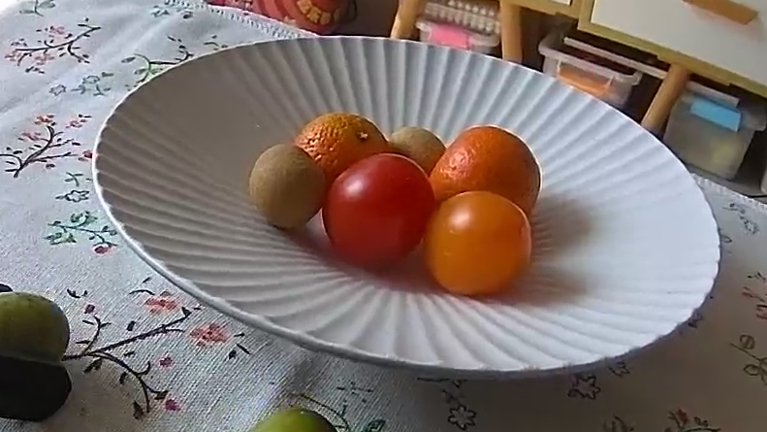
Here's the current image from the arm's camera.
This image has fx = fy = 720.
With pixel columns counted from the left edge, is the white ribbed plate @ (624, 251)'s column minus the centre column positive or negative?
positive
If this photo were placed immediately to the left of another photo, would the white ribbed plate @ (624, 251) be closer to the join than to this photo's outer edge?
yes
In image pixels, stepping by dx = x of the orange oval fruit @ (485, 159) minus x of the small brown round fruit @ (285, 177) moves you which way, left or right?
right
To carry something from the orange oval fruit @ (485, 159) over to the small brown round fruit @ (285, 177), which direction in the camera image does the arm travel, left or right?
left
